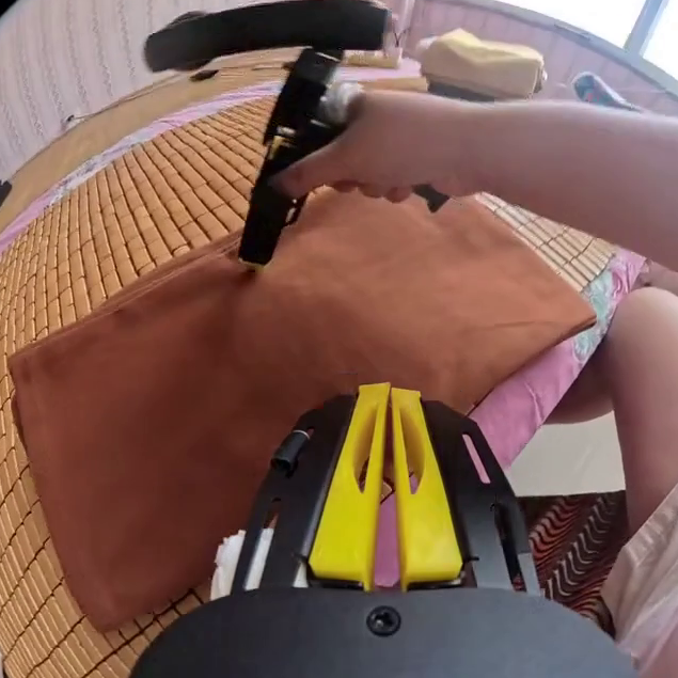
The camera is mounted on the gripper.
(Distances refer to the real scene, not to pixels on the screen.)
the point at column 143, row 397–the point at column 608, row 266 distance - 536 mm
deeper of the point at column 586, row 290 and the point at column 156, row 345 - The point at column 586, row 290
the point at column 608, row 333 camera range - 274 mm
